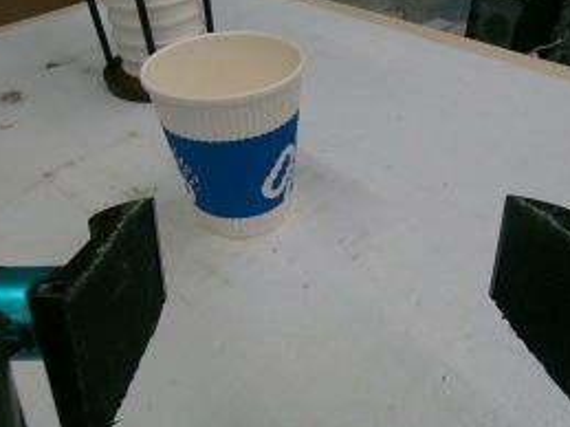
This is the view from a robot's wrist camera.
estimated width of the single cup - 0.063 m
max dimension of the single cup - 0.108 m
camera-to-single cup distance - 0.217 m
